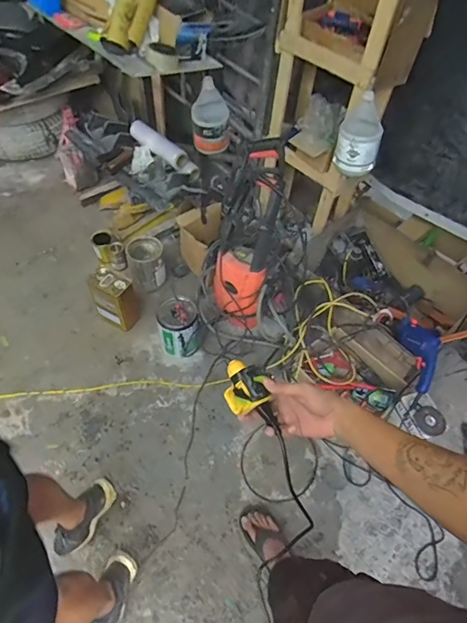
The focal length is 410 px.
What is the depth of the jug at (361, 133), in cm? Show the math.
Edges: (371, 89), (349, 177)
Real size across the line of sight ~ 31.8 cm
Apparent size = sqrt((371 - 349)**2 + (177 - 89)**2) = 91 px
Depth = focal length * real size / apparent size = 410 * 31.8 / 91 = 143.3 cm
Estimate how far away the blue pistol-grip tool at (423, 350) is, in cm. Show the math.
Edges: (400, 320), (427, 392)
Real size across the line of sight ~ 26.4 cm
Apparent size = sqrt((427 - 400)**2 + (392 - 320)**2) = 77 px
Depth = focal length * real size / apparent size = 410 * 26.4 / 77 = 140.6 cm
